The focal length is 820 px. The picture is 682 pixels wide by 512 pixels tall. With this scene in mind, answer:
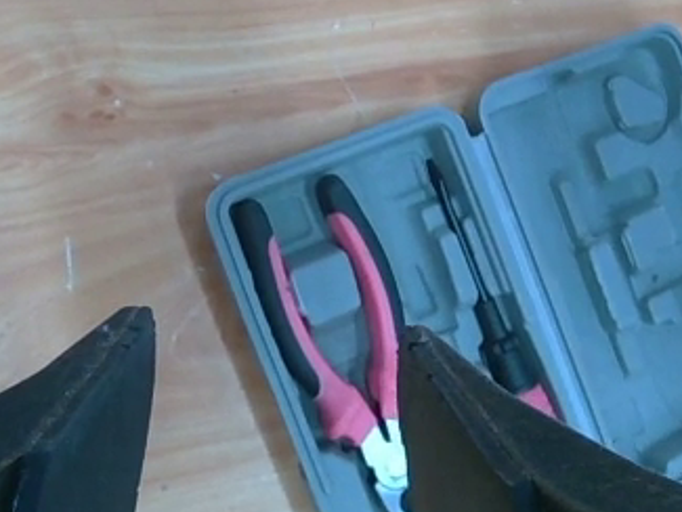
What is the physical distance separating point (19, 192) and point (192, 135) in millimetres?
74

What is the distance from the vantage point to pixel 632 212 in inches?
15.80

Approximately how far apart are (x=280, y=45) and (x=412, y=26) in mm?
65

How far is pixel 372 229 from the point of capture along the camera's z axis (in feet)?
1.13

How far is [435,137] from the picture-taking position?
362 mm

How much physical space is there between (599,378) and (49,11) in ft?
0.97

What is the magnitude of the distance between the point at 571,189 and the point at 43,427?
1.117 ft

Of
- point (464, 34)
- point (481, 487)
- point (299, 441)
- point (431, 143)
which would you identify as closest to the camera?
point (481, 487)

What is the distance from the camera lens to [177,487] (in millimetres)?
331

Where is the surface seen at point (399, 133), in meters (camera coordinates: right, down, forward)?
(0.024, -0.052, 0.346)

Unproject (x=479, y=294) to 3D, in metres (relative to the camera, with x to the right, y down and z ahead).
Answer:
(0.060, 0.017, 0.364)

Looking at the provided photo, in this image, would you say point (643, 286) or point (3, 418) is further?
point (643, 286)

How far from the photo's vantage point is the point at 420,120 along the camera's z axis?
35.1cm

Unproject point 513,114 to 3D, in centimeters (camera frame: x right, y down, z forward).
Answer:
(8.0, -6.7, 39.0)

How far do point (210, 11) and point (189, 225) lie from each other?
0.09 metres

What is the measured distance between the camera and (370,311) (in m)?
0.34

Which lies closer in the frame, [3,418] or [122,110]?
[3,418]

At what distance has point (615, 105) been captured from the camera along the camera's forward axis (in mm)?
401

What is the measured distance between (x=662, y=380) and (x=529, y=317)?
0.292 ft

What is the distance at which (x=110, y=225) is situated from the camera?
32.8 centimetres

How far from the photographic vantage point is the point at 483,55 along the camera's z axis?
0.39 metres

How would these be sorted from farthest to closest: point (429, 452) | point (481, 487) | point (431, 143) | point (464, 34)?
point (464, 34)
point (431, 143)
point (429, 452)
point (481, 487)
